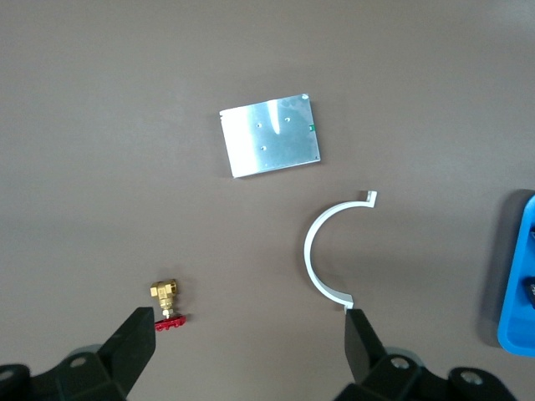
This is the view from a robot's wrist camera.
Own-frame vertical TCP shift toward the silver metal plate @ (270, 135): Up.
TCP to the white curved bracket along tool axis: 340 mm.
lateral correction for the silver metal plate: Right.
lateral correction for the brass valve: 162 mm to the left.
end effector approach offset of the brass valve: 341 mm.
